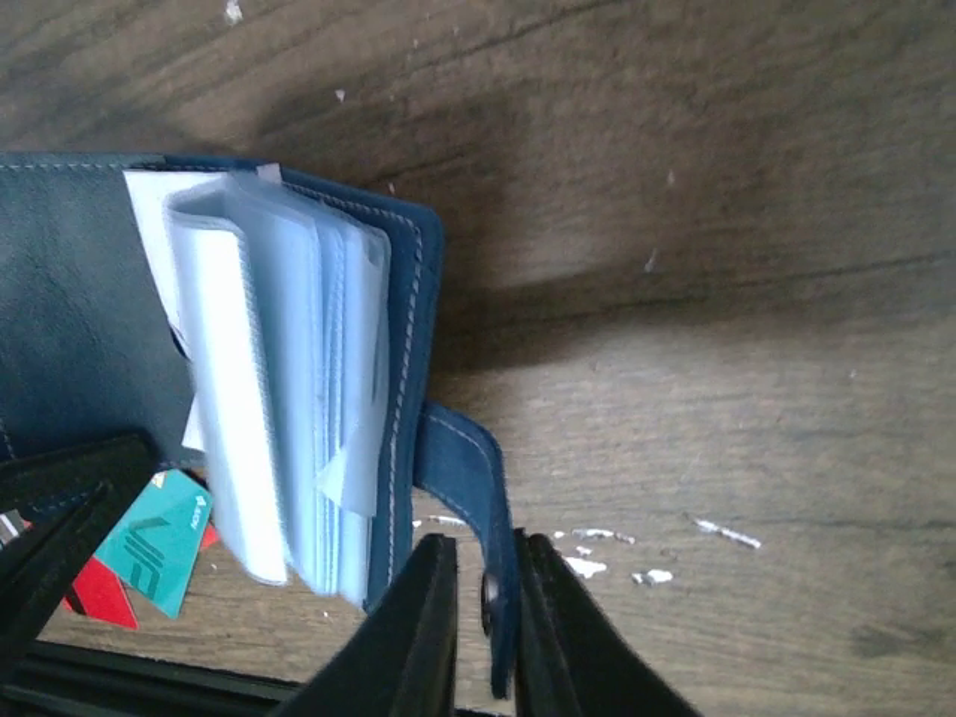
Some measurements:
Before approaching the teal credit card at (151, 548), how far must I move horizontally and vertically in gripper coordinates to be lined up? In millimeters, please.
Left by 137 mm; down by 101 mm

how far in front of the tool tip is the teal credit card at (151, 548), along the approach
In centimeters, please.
11 cm

